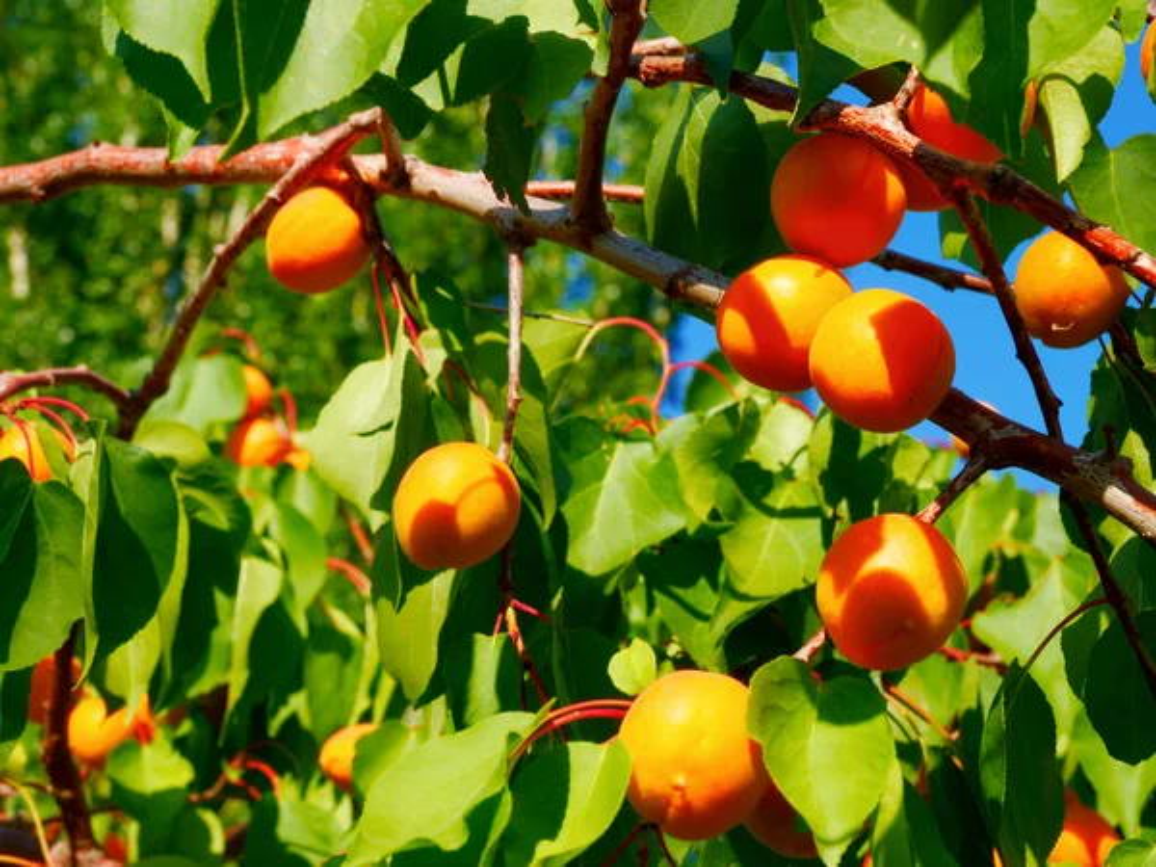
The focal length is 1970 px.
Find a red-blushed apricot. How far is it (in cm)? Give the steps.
Pixel: (692, 756)
Opposite edges: (683, 671), (704, 839)
Apparent span = sqrt((704 - 683)^2 + (839 - 671)^2) = 169 px
Actual span ≈ 4.5 cm
Depth = focal length * actual span / apparent span = 1970 * 4.5 / 169 = 52.5 cm
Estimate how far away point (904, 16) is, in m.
0.467
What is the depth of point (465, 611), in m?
0.700
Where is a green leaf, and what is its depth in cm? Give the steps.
Pixel: (823, 748)
Opposite edges: (785, 657), (858, 833)
Apparent span = sqrt((858 - 785)^2 + (833 - 657)^2) = 191 px
Actual span ≈ 5.0 cm
Depth = focal length * actual span / apparent span = 1970 * 5.0 / 191 = 51.6 cm
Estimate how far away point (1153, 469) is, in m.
0.671
